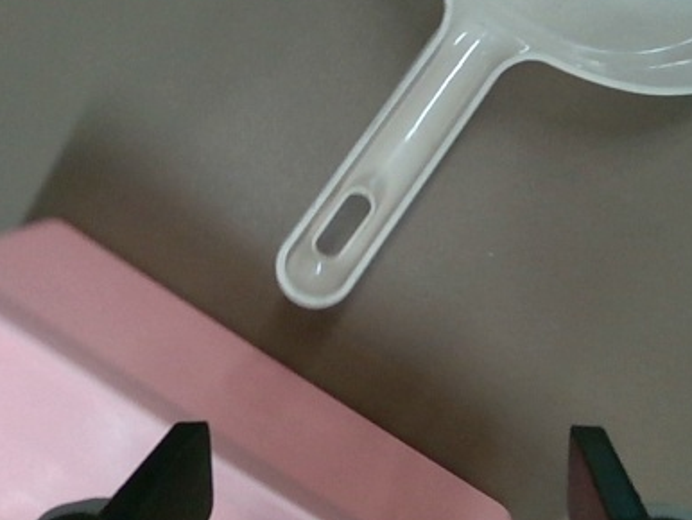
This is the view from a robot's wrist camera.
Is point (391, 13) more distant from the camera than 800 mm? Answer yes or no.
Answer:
No.
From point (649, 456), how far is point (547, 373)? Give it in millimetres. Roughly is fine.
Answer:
About 77 mm.
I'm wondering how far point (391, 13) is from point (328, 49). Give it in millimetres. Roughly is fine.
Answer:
About 34 mm.
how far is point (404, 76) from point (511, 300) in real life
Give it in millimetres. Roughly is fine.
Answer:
About 126 mm.
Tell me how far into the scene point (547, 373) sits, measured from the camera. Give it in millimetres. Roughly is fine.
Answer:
About 363 mm.
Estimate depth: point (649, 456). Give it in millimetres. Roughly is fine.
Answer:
About 371 mm.
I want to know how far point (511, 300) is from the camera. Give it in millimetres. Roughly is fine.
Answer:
About 353 mm.
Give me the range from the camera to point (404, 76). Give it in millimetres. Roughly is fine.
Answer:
About 325 mm.
